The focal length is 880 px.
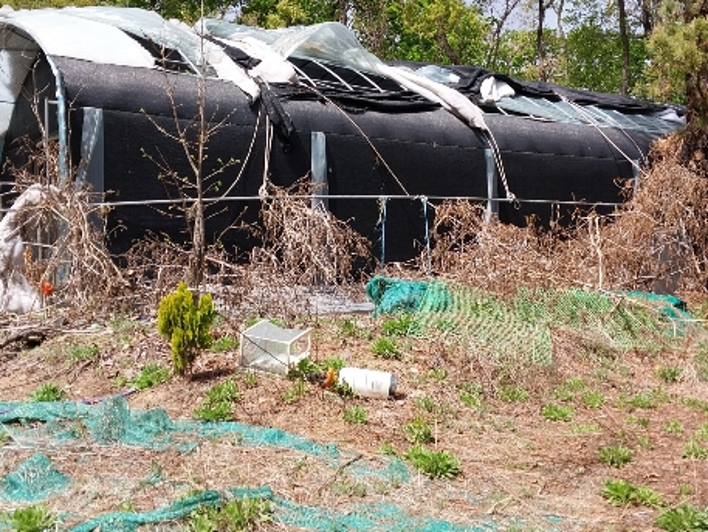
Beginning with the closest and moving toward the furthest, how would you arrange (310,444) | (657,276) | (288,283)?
(310,444), (288,283), (657,276)

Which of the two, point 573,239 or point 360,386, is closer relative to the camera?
point 360,386

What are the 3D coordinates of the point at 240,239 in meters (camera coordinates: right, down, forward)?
(-1.26, -0.30, 9.88)

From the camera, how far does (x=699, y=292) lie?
35.5 feet

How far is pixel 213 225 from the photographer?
965cm

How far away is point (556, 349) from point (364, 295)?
10.0 feet

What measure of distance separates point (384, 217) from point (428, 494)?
6.44m

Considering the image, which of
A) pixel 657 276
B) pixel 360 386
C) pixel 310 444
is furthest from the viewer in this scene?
pixel 657 276

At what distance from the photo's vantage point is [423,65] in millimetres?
13728

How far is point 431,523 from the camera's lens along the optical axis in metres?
4.17

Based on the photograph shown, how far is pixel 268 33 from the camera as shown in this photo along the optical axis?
12493 mm

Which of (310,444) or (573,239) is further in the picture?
(573,239)

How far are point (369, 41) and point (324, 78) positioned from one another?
619 inches

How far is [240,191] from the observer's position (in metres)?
9.88

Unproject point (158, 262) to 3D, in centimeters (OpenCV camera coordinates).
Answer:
(-199, -4, 910)

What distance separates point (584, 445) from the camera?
558 cm

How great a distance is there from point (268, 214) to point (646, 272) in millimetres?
4659

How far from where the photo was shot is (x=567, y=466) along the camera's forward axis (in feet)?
17.0

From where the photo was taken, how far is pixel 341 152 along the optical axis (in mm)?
10499

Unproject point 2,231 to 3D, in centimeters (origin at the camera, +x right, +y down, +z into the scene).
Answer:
(-360, -36, 919)

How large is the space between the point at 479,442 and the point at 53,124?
803cm

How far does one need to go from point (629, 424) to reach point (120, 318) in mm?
4798

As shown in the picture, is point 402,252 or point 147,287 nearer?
point 147,287
